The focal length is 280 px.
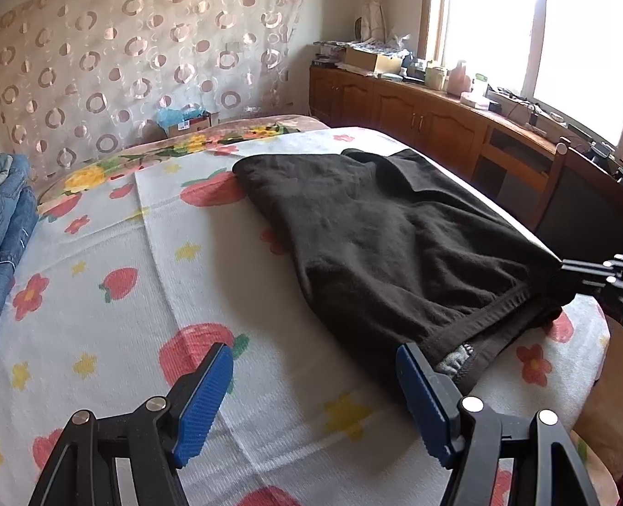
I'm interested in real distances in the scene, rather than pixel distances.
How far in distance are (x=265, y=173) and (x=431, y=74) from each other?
6.072ft

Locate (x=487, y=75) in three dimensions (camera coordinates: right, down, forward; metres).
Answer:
(1.167, -1.241, 1.363)

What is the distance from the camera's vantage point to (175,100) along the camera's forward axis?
1691 mm

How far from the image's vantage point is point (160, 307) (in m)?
0.177

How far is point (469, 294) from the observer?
17.7 cm

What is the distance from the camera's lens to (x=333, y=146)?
39.2 cm

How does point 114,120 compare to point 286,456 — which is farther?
point 114,120

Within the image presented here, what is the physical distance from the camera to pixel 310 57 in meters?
1.995

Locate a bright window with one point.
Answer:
(540, 30)

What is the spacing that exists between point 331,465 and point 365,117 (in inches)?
79.28

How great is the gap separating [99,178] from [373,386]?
50.48 inches

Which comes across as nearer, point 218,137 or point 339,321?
point 339,321

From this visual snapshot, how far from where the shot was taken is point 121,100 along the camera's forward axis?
1443 mm

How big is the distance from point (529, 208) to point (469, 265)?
163.7cm

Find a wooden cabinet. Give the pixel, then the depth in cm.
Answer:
(413,105), 142.7 cm

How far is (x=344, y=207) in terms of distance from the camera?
0.250 m

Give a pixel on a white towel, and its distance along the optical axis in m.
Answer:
[106,244], 0.226 m

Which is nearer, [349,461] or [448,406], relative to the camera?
[448,406]

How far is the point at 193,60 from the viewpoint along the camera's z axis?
5.163 ft

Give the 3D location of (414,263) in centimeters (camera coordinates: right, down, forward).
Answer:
(7.8, 0.7, 20.7)
